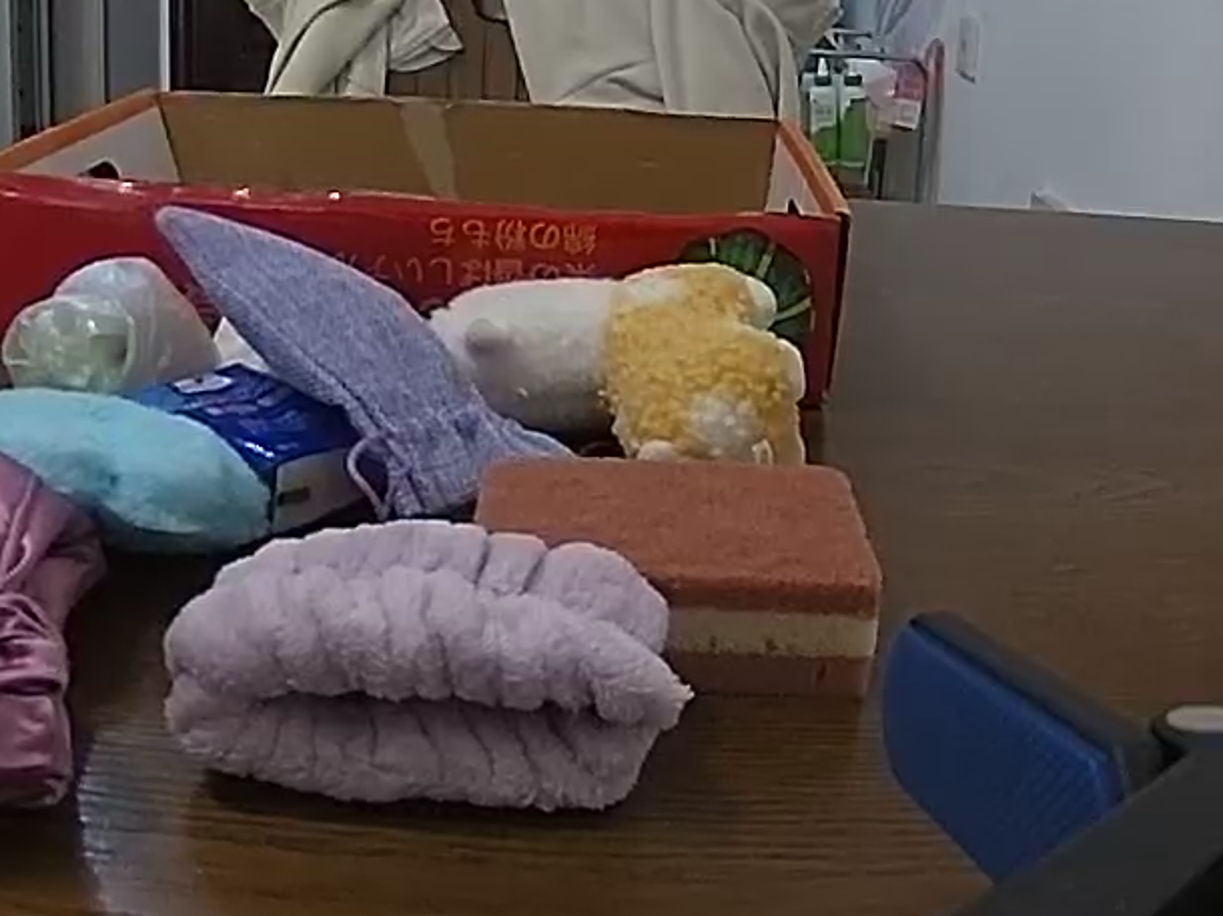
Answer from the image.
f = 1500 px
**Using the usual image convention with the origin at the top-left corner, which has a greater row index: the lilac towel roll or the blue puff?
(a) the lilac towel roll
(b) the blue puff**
(a)

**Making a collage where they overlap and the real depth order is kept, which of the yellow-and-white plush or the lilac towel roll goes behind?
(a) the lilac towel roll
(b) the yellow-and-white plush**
(b)

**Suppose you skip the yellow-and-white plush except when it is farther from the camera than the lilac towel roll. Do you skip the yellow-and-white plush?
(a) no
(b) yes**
(a)

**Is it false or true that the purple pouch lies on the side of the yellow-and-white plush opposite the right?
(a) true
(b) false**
(a)

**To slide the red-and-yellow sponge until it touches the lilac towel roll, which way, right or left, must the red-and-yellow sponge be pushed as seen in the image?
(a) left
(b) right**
(a)

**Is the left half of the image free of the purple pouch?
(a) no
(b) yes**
(a)

